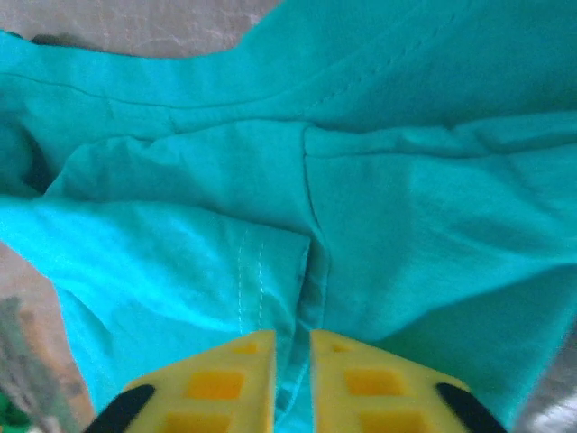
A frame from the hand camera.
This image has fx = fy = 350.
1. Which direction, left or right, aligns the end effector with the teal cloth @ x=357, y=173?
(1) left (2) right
2
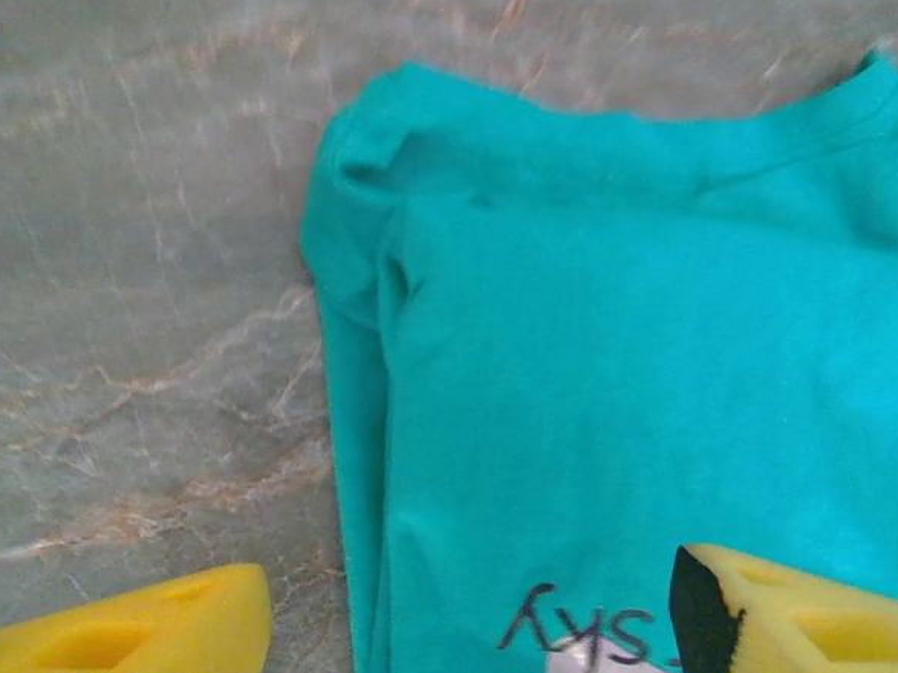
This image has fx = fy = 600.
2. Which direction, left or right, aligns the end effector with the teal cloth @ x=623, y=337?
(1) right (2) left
1
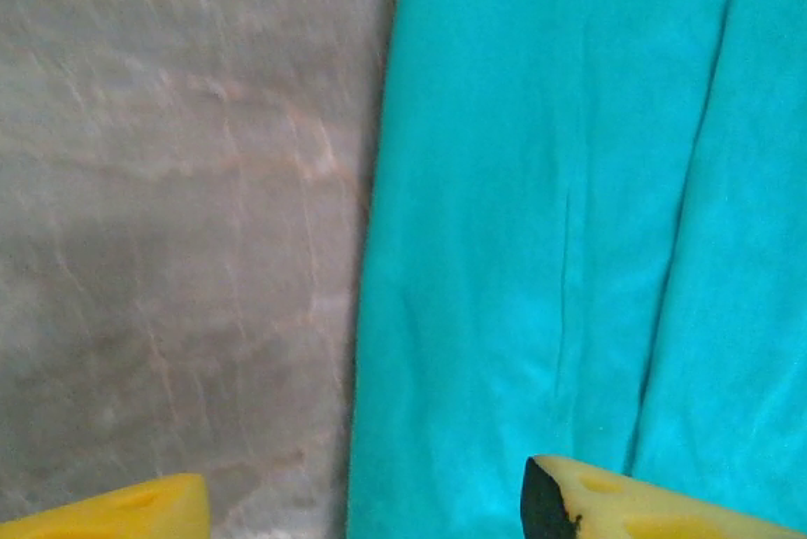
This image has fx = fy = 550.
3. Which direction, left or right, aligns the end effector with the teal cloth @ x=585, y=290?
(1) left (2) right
2
